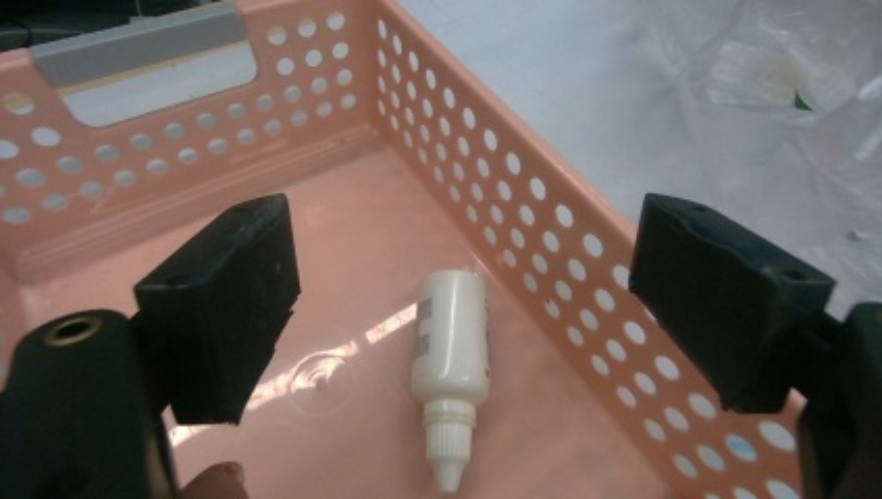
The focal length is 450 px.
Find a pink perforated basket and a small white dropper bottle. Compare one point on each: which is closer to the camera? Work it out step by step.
Pink perforated basket: at (500, 198), depth ≈ 19.6 cm
Small white dropper bottle: at (450, 348), depth ≈ 17.5 cm
Compare the depths: 17.5 < 19.6
Answer: small white dropper bottle
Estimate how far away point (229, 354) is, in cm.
7.4
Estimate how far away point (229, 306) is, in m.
0.074
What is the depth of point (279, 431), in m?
0.181
